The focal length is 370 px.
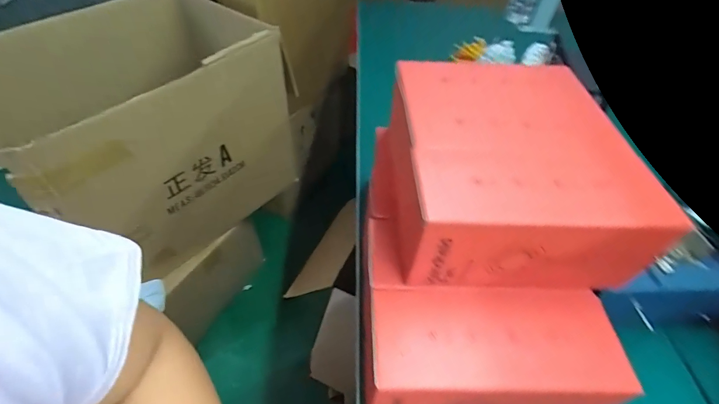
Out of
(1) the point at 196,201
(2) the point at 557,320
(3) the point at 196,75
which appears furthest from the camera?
(1) the point at 196,201

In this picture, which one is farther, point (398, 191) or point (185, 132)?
point (185, 132)

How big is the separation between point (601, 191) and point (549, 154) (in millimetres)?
46

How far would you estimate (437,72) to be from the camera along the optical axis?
368mm

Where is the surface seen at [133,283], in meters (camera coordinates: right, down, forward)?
(-0.147, 0.053, 0.241)

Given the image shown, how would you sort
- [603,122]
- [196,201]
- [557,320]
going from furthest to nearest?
[196,201], [603,122], [557,320]

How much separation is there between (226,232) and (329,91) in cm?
59.2

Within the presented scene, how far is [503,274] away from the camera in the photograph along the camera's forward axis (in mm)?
284

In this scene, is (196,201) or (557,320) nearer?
(557,320)

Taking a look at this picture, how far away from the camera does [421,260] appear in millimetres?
269

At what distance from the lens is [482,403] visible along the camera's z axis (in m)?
0.27

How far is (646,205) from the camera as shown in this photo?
0.26 meters

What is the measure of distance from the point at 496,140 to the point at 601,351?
17.2 cm

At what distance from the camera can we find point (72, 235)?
0.21 metres

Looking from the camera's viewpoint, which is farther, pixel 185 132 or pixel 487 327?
pixel 185 132

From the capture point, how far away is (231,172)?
0.81m

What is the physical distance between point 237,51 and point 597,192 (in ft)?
2.05

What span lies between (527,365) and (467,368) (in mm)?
43

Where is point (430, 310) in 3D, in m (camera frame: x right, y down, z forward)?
(0.053, 0.081, 0.279)

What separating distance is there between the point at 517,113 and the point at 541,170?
7.0cm

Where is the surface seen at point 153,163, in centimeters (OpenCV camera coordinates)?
(-35.2, -6.6, 63.5)

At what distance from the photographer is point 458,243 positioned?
0.26m

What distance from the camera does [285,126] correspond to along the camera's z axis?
0.84m
